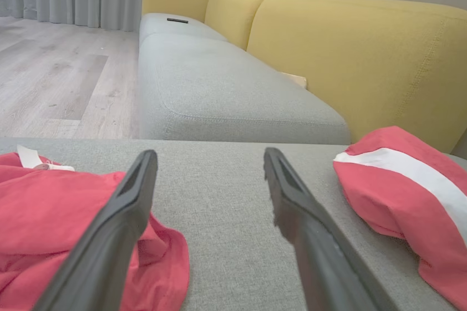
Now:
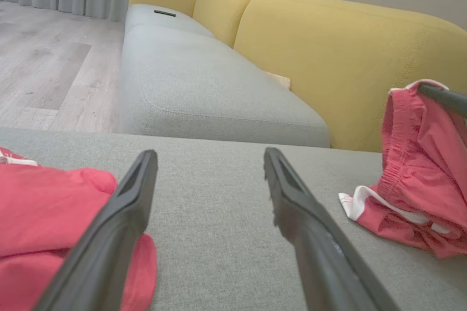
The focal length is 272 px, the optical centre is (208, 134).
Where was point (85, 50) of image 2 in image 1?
[102, 61]
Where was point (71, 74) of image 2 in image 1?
[90, 85]
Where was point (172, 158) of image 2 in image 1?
[195, 161]
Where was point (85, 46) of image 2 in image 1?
[102, 57]
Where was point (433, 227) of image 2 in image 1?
moved
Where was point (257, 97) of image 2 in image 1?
[273, 98]
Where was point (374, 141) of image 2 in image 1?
hidden
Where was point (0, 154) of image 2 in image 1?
[40, 161]
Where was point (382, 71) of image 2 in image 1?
[401, 65]
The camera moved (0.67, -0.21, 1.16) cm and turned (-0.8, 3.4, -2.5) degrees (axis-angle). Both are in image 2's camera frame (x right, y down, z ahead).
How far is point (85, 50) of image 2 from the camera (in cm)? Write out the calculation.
In image 1: (102, 61)
Lens distortion: small
Corrected for the turn = (102, 61) rotated by (0.8, -3.4, 2.5) degrees = (86, 50)
Disparity in x = 86 - 85 = 1 px, too small to triangulate
Depth: about 198.6 cm
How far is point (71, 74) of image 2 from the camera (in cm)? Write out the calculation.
In image 1: (90, 85)
Lens distortion: small
Corrected for the turn = (90, 85) rotated by (0.8, -3.4, 2.5) degrees = (72, 74)
Disparity in x = 72 - 71 = 1 px, too small to triangulate
Depth: about 152.2 cm
